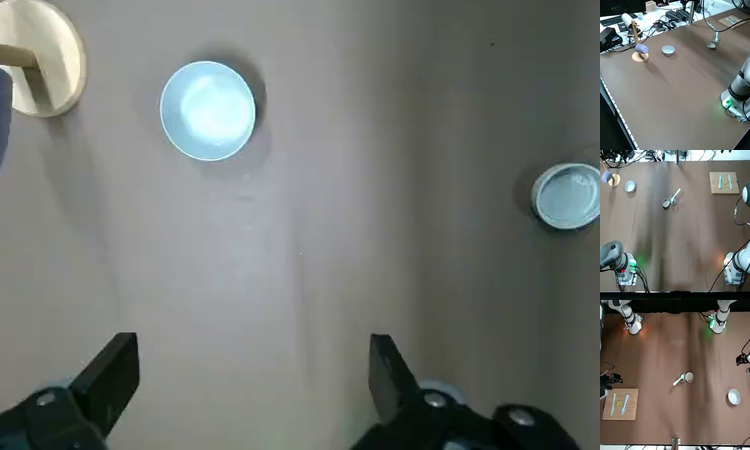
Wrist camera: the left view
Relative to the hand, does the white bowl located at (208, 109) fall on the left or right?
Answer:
Left.
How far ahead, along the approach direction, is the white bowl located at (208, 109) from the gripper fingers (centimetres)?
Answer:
Approximately 38.2 centimetres.
